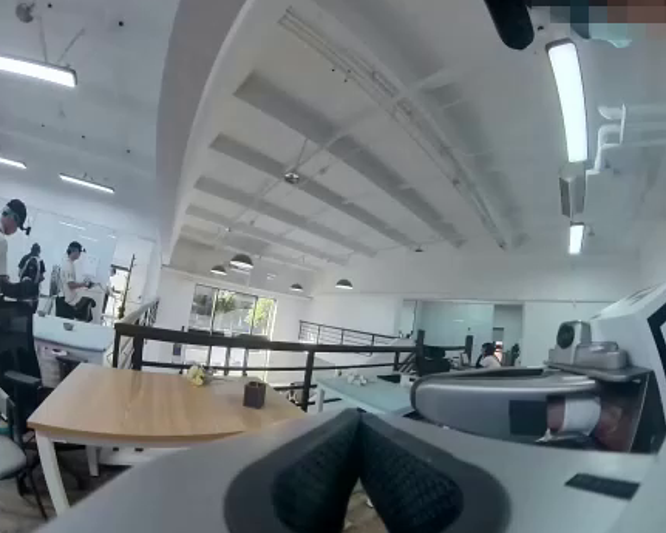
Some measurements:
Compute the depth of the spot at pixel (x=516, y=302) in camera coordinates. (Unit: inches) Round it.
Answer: 156
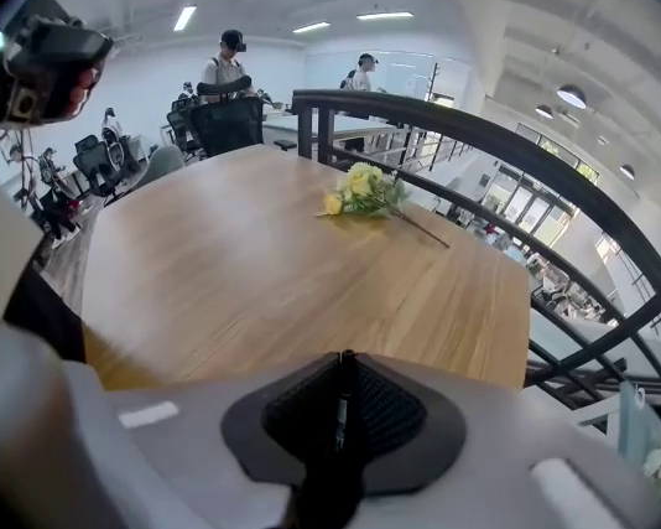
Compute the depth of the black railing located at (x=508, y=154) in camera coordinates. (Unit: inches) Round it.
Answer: 12
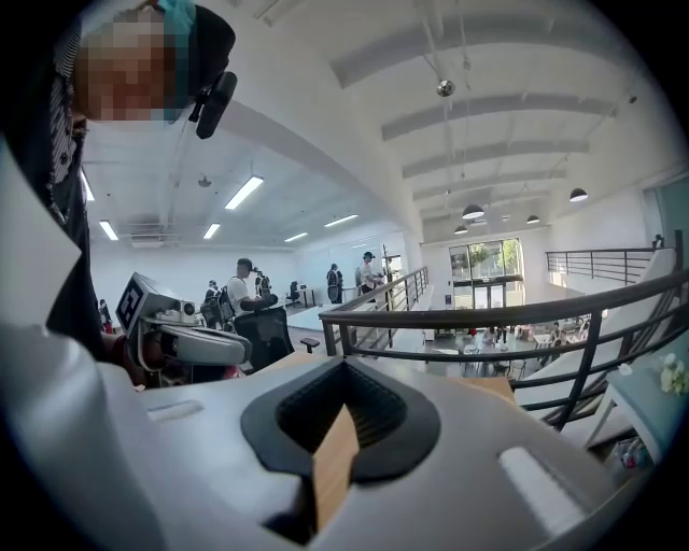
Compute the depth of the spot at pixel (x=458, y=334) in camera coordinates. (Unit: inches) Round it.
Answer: 217
